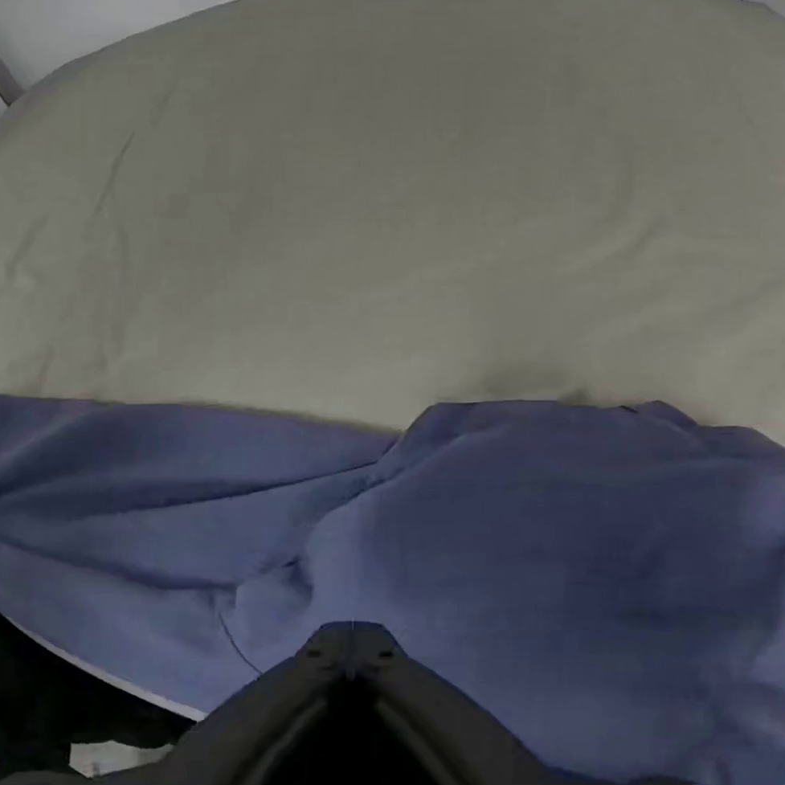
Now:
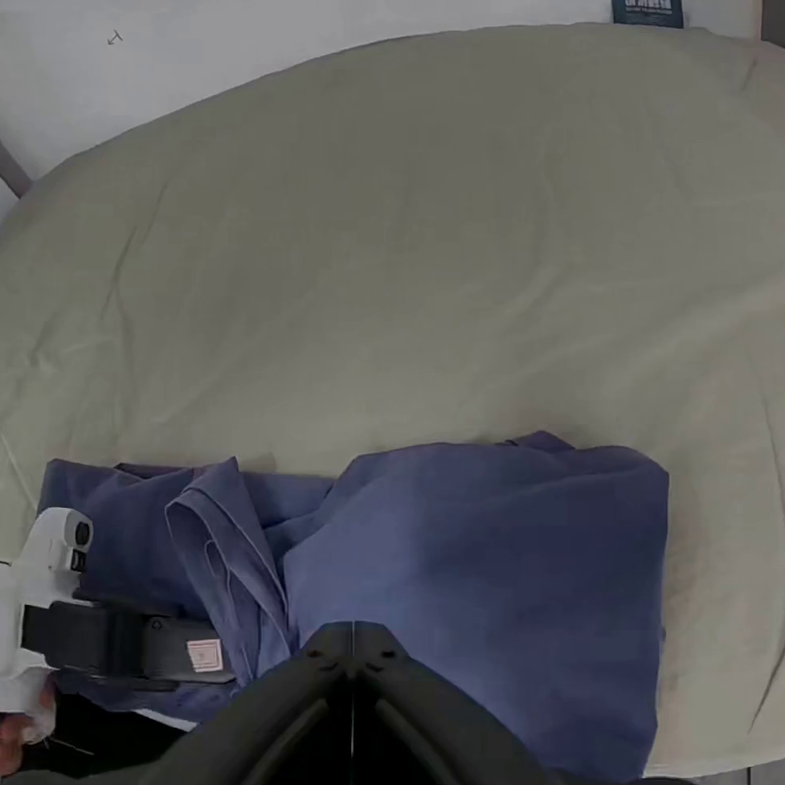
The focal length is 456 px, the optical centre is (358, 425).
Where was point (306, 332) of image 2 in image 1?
[351, 248]
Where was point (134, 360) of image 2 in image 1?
[130, 272]
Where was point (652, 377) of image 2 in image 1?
[752, 354]
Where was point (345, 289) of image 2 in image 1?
[400, 203]
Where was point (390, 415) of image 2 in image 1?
[462, 360]
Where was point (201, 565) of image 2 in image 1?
moved
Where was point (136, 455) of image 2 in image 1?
[125, 390]
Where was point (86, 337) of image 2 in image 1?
[73, 245]
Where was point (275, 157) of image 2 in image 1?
[307, 58]
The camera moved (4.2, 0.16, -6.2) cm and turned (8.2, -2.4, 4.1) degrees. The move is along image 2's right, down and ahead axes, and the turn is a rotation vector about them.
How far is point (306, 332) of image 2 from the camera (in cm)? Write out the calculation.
Match in image 1: (351, 248)
Lens distortion: too large to triangulate
Depth ≈ 35.4 cm
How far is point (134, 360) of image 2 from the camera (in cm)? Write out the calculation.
Match in image 1: (130, 272)
Lens distortion: too large to triangulate
Depth ≈ 40.8 cm
